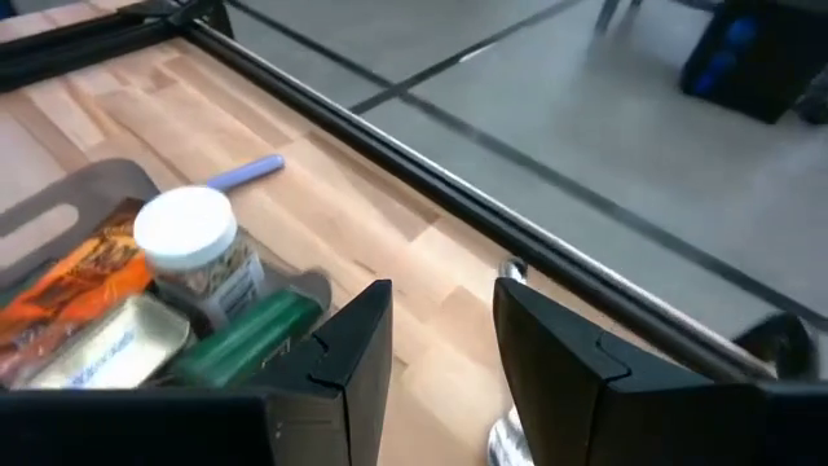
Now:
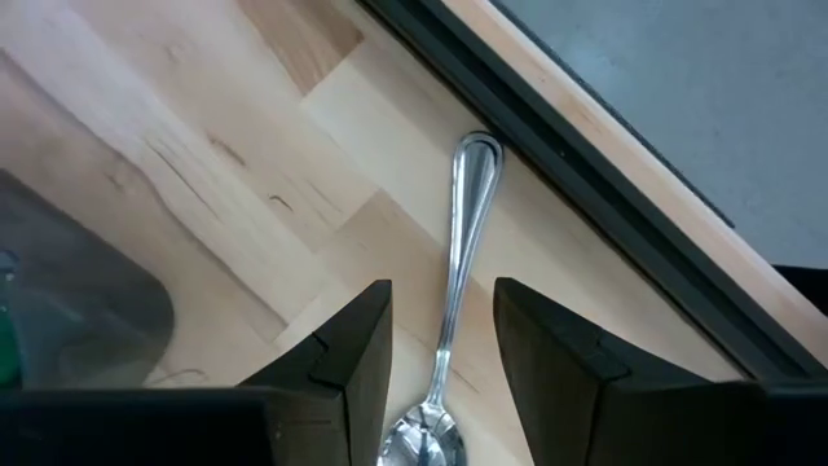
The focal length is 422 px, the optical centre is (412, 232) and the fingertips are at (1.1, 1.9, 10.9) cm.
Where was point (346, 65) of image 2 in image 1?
[432, 228]
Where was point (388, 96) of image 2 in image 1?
[457, 242]
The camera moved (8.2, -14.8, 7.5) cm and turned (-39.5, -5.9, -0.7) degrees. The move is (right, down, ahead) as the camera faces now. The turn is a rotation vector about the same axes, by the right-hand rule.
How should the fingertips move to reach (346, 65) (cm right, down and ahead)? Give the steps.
Same point in image 1: (432, 228)
Lens distortion: small
With the camera's turn undone = (432, 228) rotated by (39.5, 5.9, 0.7) degrees = (493, -125)
Parallax in y = -125 - 65 = -190 px
Pixels from centre = -125 - 232 = -357 px
Depth = (focal length * move down - pixels from centre * move ahead) / parallax = (422 * (-14.8) - (-357) * 7.5) / (-190) = (-6245.6 - (-2677.5)) / (-190) = -3568.1 / (-190) = 18.8 cm
Right of the camera = (x - centre x) * depth / focal length = (346 - 412) * 18.8 / 422 = -2.9 cm
Down from the camera = (y - centre y) * depth / focal length = (65 - 232) * 18.8 / 422 = -7.4 cm
Offset = (right, down, depth) - fingertips = (-2.9, -7.4, 18.8) - (1.1, 1.9, 10.9) = (-4.0, -9.3, 7.9) cm
Is that point where the fingertips would close? no
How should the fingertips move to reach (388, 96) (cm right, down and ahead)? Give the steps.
Same point in image 1: (457, 242)
Lens distortion: small
With the camera's turn undone = (457, 242) rotated by (39.5, 5.9, 0.7) degrees = (524, -102)
Parallax in y = -102 - 96 = -198 px
Pixels from centre = -102 - 232 = -334 px
Depth = (focal length * move down - pixels from centre * move ahead) / parallax = (422 * (-14.8) - (-334) * 7.5) / (-198) = (-6245.6 - (-2505)) / (-198) = -3740.6 / (-198) = 18.9 cm
Right of the camera = (x - centre x) * depth / focal length = (388 - 412) * 18.9 / 422 = -1.1 cm
Down from the camera = (y - centre y) * depth / focal length = (96 - 232) * 18.9 / 422 = -6.1 cm
Offset = (right, down, depth) - fingertips = (-1.1, -6.1, 18.9) - (1.1, 1.9, 10.9) = (-2.2, -8.0, 8.0) cm
Is that point where the fingertips would close? no
